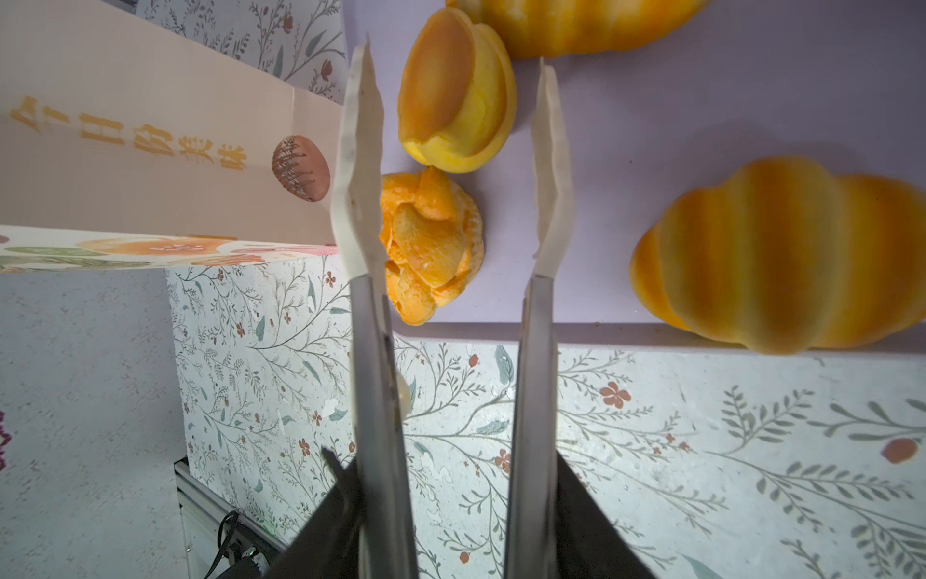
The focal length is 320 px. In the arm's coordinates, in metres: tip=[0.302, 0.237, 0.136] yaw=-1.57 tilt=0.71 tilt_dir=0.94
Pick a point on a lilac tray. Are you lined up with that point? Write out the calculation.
Lilac tray: at (702, 126)
Where the gripper would land if lowered straight down: (456, 467)
Gap right in the image ≈ 0.059 m
Gap up in the image ≈ 0.113 m
Image right, in the arm's axes = (cos(yaw), sin(yaw)) = (cos(-1.57), sin(-1.57)) = (0.001, -1.000)
Image up, in the arm's axes = (-sin(yaw), cos(yaw)) = (1.000, 0.001)
Move = gap right × image right + gap up × image up = 0.059 × (0.001, -1.000) + 0.113 × (1.000, 0.001) = (0.113, -0.059) m
Target = tip + move = (0.302, 0.237) + (0.113, -0.059) = (0.415, 0.178) m
Distance to move = √(0.113² + (-0.059)²) = 0.127 m
Lined up (within 0.02 m)? 0.127 ≥ 0.02, so no
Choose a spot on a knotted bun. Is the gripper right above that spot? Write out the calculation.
Knotted bun: at (430, 245)
Where the gripper would land if lowered straight down: (456, 467)
Gap right in the image ≈ -0.062 m
Gap up in the image ≈ 0.064 m
Image right, in the arm's axes = (cos(yaw), sin(yaw)) = (cos(-1.57), sin(-1.57)) = (0.001, -1.000)
Image up, in the arm's axes = (-sin(yaw), cos(yaw)) = (1.000, 0.001)
Move = gap right × image right + gap up × image up = -0.062 × (0.001, -1.000) + 0.064 × (1.000, 0.001) = (0.064, 0.062) m
Target = tip + move = (0.302, 0.237) + (0.064, 0.062) = (0.366, 0.299) m
Distance to move = √(0.064² + 0.062²) = 0.089 m
Lined up (within 0.02 m)? 0.089 ≥ 0.02, so no
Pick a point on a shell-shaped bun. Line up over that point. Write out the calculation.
Shell-shaped bun: at (456, 100)
Where the gripper would land if lowered straight down: (456, 467)
Gap right in the image ≈ -0.033 m
Gap up in the image ≈ 0.122 m
Image right, in the arm's axes = (cos(yaw), sin(yaw)) = (cos(-1.57), sin(-1.57)) = (0.001, -1.000)
Image up, in the arm's axes = (-sin(yaw), cos(yaw)) = (1.000, 0.001)
Move = gap right × image right + gap up × image up = -0.033 × (0.001, -1.000) + 0.122 × (1.000, 0.001) = (0.122, 0.033) m
Target = tip + move = (0.302, 0.237) + (0.122, 0.033) = (0.424, 0.270) m
Distance to move = √(0.122² + 0.033²) = 0.126 m
Lined up already (within 0.02 m)? 0.126 ≥ 0.02, so no
